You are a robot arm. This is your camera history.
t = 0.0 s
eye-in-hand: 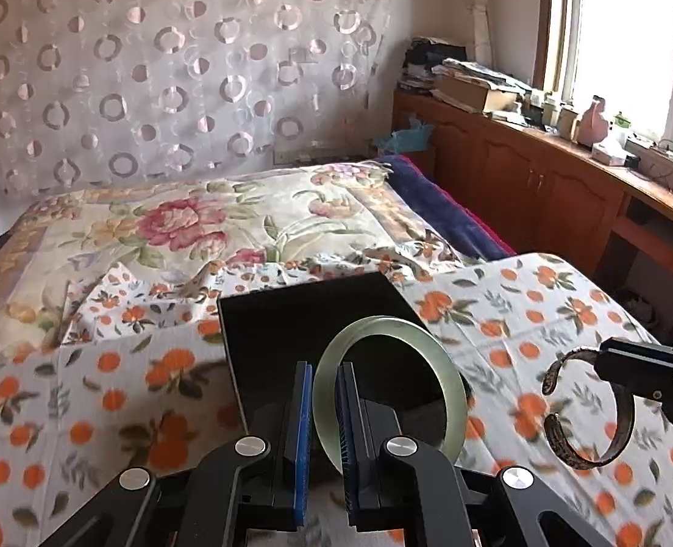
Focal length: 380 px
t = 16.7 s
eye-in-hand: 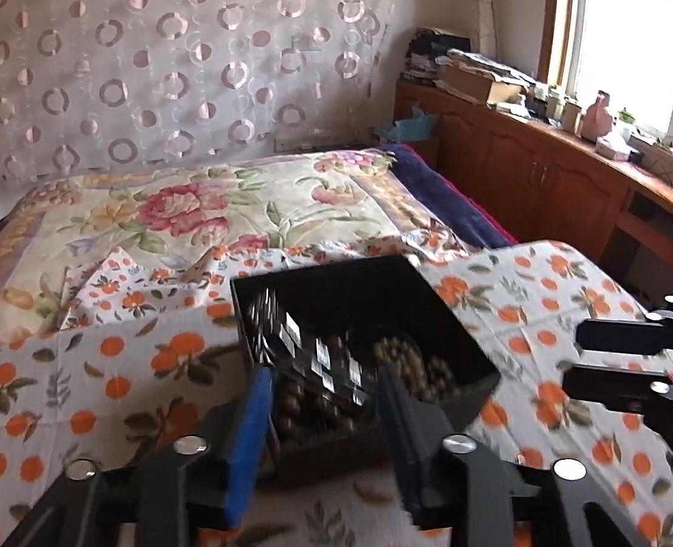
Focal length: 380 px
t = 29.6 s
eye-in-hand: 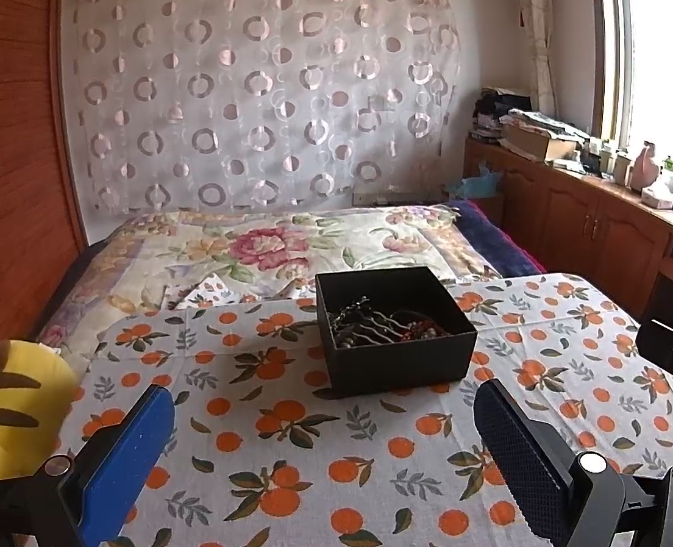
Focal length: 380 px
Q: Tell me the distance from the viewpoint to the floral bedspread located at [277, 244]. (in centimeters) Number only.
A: 125
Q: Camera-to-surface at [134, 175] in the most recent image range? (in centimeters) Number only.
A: 193
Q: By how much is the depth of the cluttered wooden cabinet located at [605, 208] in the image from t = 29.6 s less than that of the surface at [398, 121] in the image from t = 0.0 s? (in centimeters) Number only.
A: 90
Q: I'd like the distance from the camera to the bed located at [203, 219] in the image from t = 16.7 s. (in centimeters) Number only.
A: 95
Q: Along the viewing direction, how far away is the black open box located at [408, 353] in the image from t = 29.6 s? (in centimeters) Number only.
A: 30
